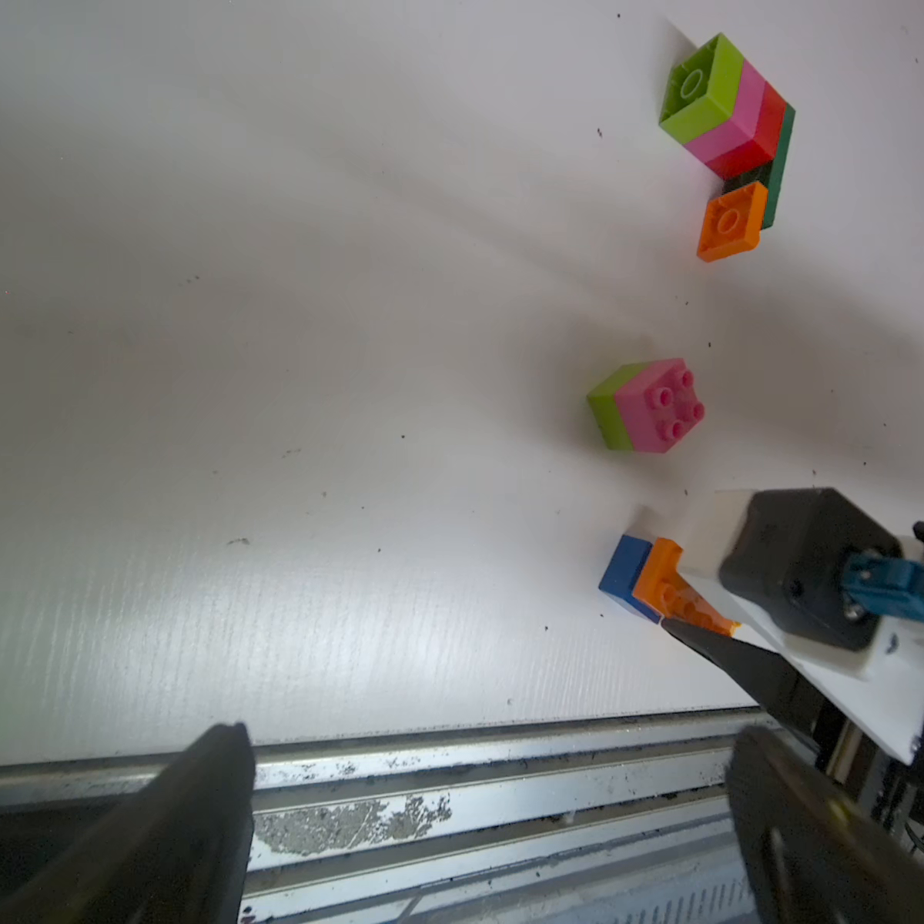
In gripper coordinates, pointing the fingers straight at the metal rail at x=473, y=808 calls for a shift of 0.7 cm left and 15.7 cm down.
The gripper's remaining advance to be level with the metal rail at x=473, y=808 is 8.4 cm.
